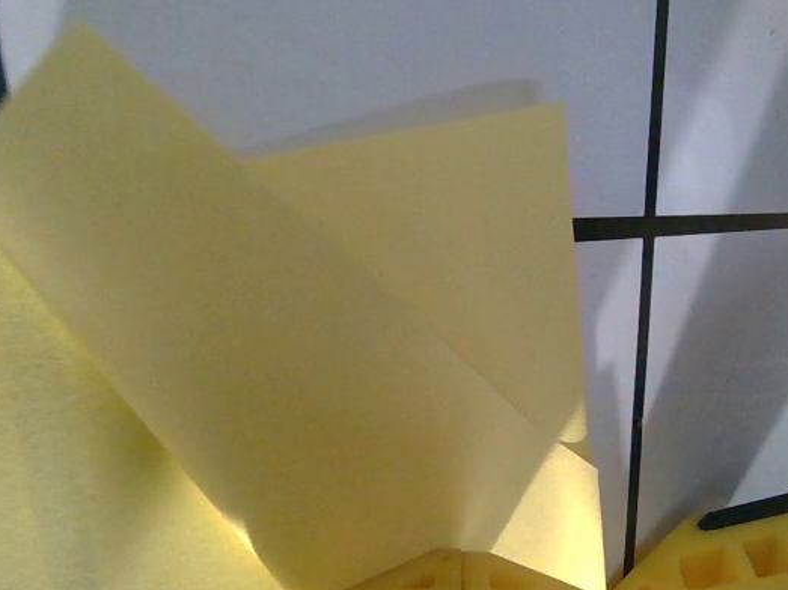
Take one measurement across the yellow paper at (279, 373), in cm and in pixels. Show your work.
Physical size ≈ 3.1 cm
Endpoints: (189, 474), (368, 276)
Size in pixels = √((368 − 189)² + (474 − 276)²) = 267 px
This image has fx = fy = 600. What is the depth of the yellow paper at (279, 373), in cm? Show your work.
Depth = focal length × physical size / size in pixels = 600 × 3.1 / 267 = 7.0 cm
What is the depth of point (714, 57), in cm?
11.8
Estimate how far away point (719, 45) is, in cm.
11.8
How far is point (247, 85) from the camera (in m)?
0.06
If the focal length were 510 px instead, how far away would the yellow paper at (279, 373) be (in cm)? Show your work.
Depth = focal length × physical size / size in pixels = 510 × 3.1 / 267 = 5.9 cm
